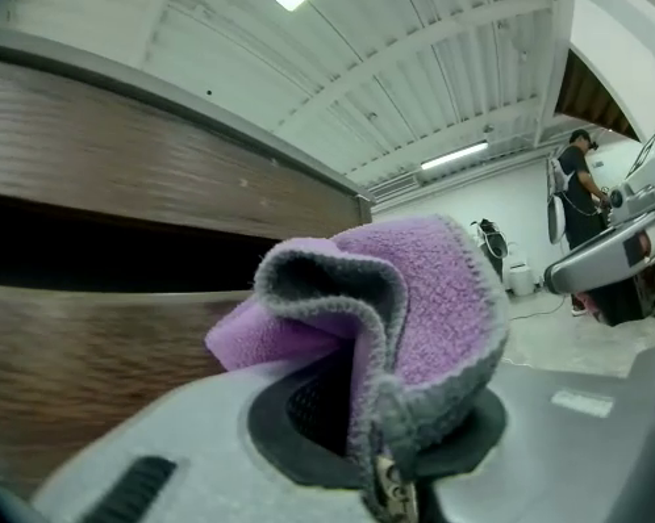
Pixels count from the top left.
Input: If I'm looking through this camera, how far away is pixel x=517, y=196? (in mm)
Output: 2795
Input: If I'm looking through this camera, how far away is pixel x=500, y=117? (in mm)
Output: 1858
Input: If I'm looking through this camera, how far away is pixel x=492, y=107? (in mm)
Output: 1838
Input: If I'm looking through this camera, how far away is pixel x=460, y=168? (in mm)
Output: 3559
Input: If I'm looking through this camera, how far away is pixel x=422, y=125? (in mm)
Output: 2469
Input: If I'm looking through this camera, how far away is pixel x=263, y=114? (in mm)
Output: 2247
